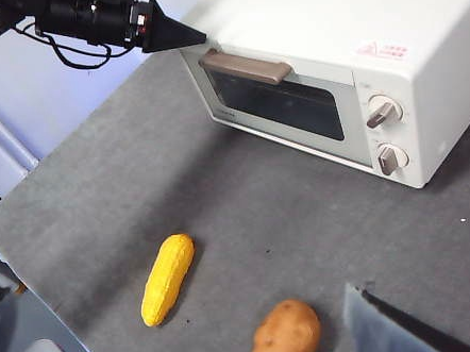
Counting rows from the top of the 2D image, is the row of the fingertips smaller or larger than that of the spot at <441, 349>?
Smaller

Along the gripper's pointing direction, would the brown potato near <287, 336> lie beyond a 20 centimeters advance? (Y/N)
Y

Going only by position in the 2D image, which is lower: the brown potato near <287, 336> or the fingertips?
The brown potato near <287, 336>

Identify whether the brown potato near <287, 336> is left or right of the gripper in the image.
Right

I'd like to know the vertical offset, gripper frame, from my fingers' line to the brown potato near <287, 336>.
Down 23.6 centimeters

